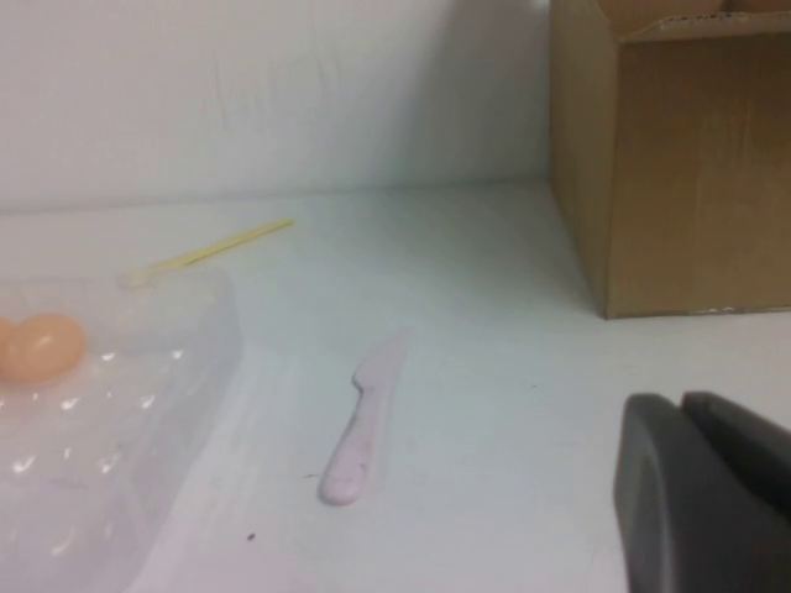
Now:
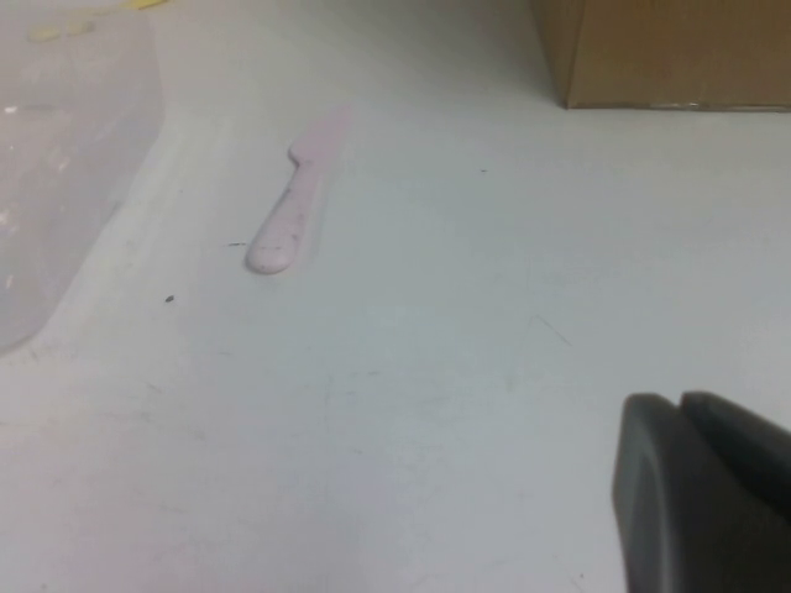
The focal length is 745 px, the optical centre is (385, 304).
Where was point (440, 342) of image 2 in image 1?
[508, 570]
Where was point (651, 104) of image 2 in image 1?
[688, 310]
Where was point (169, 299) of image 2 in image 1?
[251, 536]
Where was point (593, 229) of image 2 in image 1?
hidden
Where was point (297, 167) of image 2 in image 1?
[361, 394]
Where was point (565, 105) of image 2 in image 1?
[605, 316]
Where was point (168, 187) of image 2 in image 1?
[247, 421]
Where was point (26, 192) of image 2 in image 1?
[122, 437]
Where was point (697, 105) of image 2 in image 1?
[732, 308]
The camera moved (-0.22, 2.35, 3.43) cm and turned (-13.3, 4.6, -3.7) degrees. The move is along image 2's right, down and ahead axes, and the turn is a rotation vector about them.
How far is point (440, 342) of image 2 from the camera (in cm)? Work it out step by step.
Match in image 1: (508, 570)
Lens distortion: small
Without the rotation = (508, 570) rotated by (13.3, -4.6, 3.7) degrees = (431, 390)
Parallax in y = 390 - 342 = 48 px
Pixels from centre = 390 - 304 = 86 px
Depth = (focal length · move down - pixels from centre · move ahead) / parallax = (745 · 2.35 - 86 · 3.43) / 48 = (1750.75 - 294.98) / 48 = 1455.77 / 48 = 30.3 cm
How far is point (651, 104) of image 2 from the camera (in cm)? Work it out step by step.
Match in image 1: (688, 310)
Lens distortion: small
Without the rotation = (688, 310) rotated by (13.3, -4.6, 3.7) degrees = (631, 154)
Parallax in y = 154 - 104 = 50 px
Pixels from centre = 154 - 304 = -150 px
Depth = (focal length · move down - pixels from centre · move ahead) / parallax = (745 · 2.35 - (-150) · 3.43) / 50 = (1750.75 - (-514.5)) / 50 = 2265.25 / 50 = 45.3 cm
